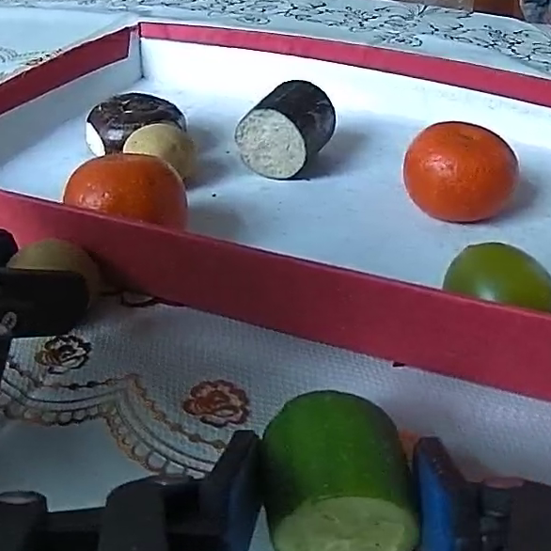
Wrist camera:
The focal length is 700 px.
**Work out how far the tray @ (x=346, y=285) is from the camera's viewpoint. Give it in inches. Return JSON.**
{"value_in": 7.5}

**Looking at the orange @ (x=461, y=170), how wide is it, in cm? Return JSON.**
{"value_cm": 4.4}

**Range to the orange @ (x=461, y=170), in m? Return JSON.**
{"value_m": 0.256}

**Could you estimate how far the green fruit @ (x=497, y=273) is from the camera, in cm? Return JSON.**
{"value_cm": 19.4}

